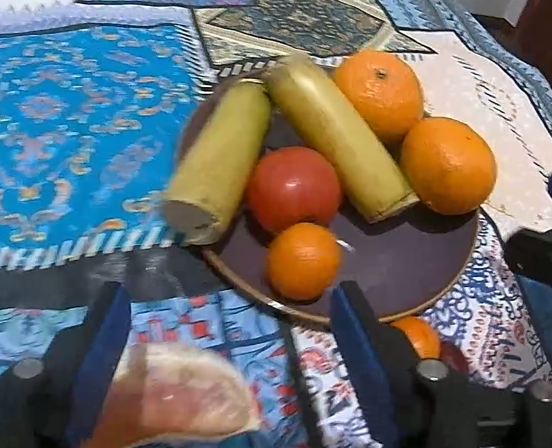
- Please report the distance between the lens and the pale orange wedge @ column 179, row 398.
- 16.2cm
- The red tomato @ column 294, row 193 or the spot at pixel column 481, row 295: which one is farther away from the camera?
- the spot at pixel column 481, row 295
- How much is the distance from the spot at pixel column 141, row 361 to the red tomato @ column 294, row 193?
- 10.7cm
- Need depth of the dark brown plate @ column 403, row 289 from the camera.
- 21.8cm
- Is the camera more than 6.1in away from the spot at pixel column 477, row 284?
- yes
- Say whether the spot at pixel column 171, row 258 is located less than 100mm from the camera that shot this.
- no
